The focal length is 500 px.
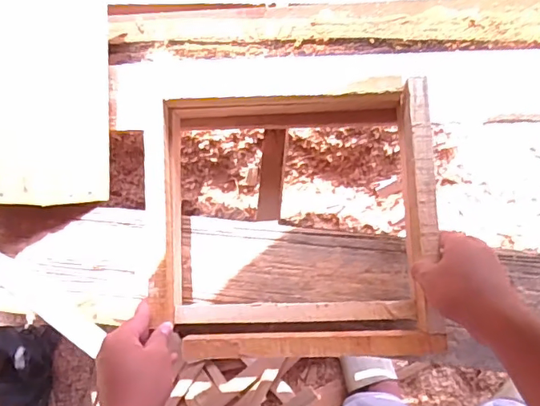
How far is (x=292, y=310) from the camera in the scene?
2.004 ft

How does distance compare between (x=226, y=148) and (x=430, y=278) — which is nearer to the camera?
(x=430, y=278)

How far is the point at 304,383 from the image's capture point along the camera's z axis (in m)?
1.261

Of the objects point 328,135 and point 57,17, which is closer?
point 57,17

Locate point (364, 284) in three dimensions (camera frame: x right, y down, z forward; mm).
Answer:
(122, 105, 649)

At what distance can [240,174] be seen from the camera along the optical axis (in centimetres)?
103.9

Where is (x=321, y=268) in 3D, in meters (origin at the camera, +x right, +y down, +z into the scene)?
(0.067, 0.085, 0.655)

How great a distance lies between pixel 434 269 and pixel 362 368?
30.10 inches

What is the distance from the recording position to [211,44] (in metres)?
0.702

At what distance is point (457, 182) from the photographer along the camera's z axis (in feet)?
3.637

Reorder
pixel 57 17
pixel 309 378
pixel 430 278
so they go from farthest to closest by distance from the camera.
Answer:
pixel 309 378 > pixel 57 17 > pixel 430 278

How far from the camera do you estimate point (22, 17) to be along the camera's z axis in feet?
2.066

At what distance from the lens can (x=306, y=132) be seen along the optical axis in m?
1.014

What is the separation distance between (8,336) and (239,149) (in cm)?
76.3

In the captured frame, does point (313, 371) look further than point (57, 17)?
Yes

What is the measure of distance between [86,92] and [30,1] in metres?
0.126

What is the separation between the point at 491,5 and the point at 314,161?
0.463 m

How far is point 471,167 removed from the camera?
110.6cm

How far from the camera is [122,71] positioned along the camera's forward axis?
700 millimetres

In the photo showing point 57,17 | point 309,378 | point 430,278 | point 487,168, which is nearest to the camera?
point 430,278

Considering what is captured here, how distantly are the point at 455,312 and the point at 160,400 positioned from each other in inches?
11.85

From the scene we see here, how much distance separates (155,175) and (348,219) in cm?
55.8

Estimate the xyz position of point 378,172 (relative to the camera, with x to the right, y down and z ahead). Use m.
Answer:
(0.227, -0.064, 1.050)
